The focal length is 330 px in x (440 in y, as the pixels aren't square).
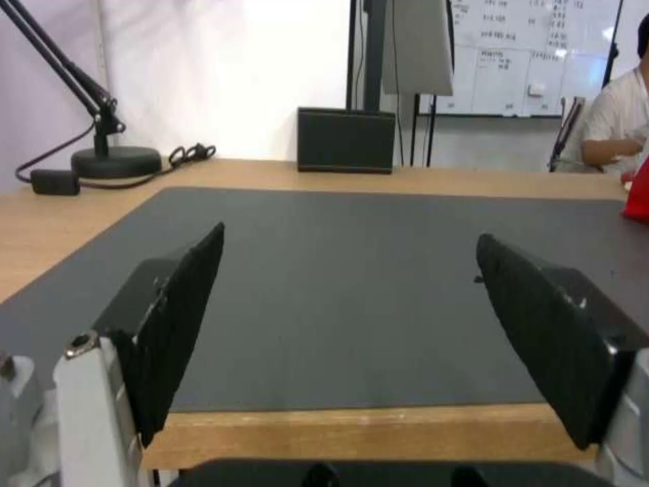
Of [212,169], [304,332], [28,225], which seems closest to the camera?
[304,332]

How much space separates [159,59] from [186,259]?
0.80 metres

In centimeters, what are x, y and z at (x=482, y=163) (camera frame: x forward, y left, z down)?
(345.8, -165.1, -62.3)

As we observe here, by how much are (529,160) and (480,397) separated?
393.9 centimetres

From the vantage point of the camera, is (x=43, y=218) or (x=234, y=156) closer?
(x=43, y=218)

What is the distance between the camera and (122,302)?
0.08 meters

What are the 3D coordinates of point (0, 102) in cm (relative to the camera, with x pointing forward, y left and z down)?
(72.3, 71.0, -23.2)

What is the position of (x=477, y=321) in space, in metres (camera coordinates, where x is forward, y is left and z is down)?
(0.251, -0.117, 0.044)

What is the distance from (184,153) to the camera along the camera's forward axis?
74.3 cm

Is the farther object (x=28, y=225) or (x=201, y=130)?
(x=201, y=130)

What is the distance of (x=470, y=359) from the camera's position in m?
0.22

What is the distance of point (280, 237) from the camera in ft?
1.21

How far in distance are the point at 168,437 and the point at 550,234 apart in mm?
455

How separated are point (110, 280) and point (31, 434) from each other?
0.760 ft

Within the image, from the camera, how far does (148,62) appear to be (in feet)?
2.46

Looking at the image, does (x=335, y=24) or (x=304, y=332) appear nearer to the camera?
(x=304, y=332)

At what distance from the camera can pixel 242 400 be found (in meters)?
0.18

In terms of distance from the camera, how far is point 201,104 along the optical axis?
0.78 metres

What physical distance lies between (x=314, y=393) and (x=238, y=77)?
0.70 metres

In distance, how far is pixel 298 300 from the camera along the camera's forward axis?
262mm

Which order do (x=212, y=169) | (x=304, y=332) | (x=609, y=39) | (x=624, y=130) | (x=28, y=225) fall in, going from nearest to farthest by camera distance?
(x=304, y=332) → (x=28, y=225) → (x=212, y=169) → (x=624, y=130) → (x=609, y=39)

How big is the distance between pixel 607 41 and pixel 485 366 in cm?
408.0

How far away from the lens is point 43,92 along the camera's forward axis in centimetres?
71.5
